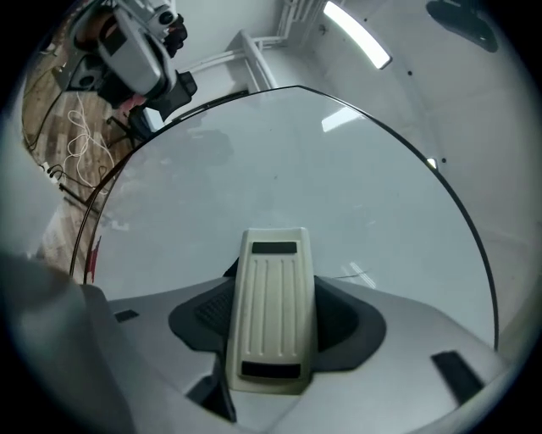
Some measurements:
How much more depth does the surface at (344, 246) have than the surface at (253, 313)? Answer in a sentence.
The camera's distance to the surface at (344, 246) is greater than its distance to the surface at (253, 313) by 4.3 centimeters.
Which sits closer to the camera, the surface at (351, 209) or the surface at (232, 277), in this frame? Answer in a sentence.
Measured from the camera, the closer of the surface at (351, 209) and the surface at (232, 277) is the surface at (232, 277).
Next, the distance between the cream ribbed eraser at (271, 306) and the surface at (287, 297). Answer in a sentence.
From the cream ribbed eraser at (271, 306) to the surface at (287, 297) it is 1.1 centimeters.
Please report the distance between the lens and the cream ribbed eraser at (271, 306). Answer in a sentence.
The camera is separated from the cream ribbed eraser at (271, 306) by 6.8 centimeters.
